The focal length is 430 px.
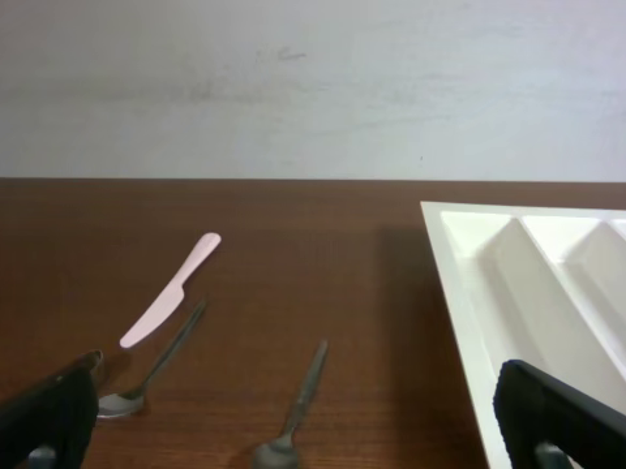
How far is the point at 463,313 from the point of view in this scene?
29.6 cm

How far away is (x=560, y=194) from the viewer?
0.58 meters

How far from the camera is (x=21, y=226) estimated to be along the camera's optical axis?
497 millimetres

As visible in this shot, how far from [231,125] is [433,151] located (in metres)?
0.28

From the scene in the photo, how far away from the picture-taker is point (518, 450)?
0.288 feet

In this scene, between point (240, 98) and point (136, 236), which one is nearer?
point (136, 236)

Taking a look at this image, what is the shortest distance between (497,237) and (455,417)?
0.699ft

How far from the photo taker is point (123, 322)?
354 millimetres

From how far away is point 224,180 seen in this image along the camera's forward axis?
0.62 meters

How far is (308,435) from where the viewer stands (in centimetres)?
26.6

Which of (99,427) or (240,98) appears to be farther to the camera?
(240,98)

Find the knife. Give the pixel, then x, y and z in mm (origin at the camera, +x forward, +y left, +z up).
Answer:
(170, 293), at (382, 131, -54)

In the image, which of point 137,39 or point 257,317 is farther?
point 137,39

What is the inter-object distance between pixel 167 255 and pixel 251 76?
263mm

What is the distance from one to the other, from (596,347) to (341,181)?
1.303 ft

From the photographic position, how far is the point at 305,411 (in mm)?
281

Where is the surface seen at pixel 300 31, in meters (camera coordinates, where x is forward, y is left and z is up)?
(0.524, 0.016, 0.252)

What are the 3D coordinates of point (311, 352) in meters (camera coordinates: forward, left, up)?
(0.327, 0.002, -0.091)
